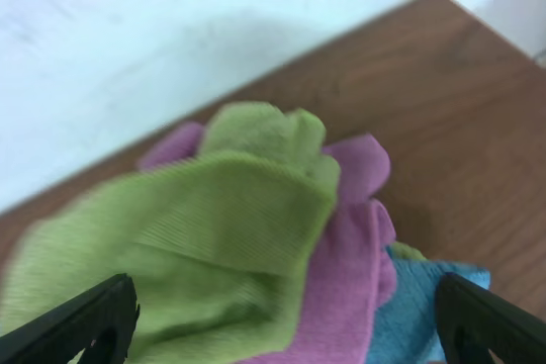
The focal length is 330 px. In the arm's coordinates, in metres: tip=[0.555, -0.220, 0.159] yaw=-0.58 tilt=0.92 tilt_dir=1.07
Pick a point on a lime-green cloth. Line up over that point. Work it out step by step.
Lime-green cloth: at (205, 225)
Going straight down, the gripper lands at: (295, 322)
Gap right in the image: about -0.040 m
Gap up in the image: about 0.039 m
Image right, in the arm's axes = (cos(yaw), sin(yaw)) = (cos(-0.58), sin(-0.58)) = (0.836, -0.548)
Image up, in the arm's axes = (-sin(yaw), cos(yaw)) = (0.548, 0.836)
Move = gap right * image right + gap up * image up = -0.040 * (0.836, -0.548) + 0.039 * (0.548, 0.836) = (-0.012, 0.055) m
Target = tip + move = (0.555, -0.220) + (-0.012, 0.055) = (0.543, -0.165) m
Length of the move = sqrt((-0.012)^2 + 0.055^2) = 0.056 m
Lined up to begin with (within 0.02 m)? 0.056 >= 0.02, so no
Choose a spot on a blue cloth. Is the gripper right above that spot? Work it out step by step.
Blue cloth: at (405, 343)
Going straight down, the gripper lands at: (295, 322)
Gap right in the image: about 0.062 m
Gap up in the image: about -0.009 m
Image right, in the arm's axes = (cos(yaw), sin(yaw)) = (cos(-0.58), sin(-0.58)) = (0.836, -0.548)
Image up, in the arm's axes = (-sin(yaw), cos(yaw)) = (0.548, 0.836)
Move = gap right * image right + gap up * image up = 0.062 * (0.836, -0.548) + (-0.009) * (0.548, 0.836) = (0.047, -0.041) m
Target = tip + move = (0.555, -0.220) + (0.047, -0.041) = (0.602, -0.261) m
Length of the move = sqrt(0.047^2 + (-0.041)^2) = 0.062 m
Lined up (within 0.02 m)? 0.062 >= 0.02, so no
